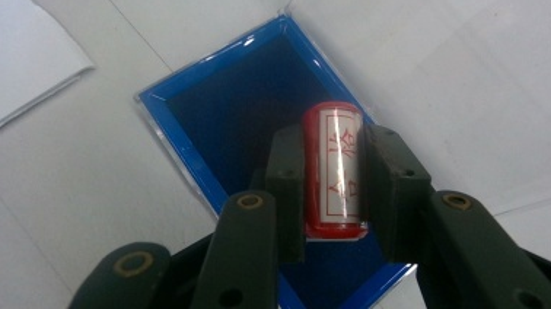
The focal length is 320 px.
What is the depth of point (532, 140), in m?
0.180
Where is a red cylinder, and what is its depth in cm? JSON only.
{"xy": [333, 120], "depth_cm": 10.4}
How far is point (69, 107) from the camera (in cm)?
15.0
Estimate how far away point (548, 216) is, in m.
0.170
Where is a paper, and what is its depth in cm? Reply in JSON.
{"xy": [43, 60], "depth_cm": 15.1}
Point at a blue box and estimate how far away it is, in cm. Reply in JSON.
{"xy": [242, 94], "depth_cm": 14.8}
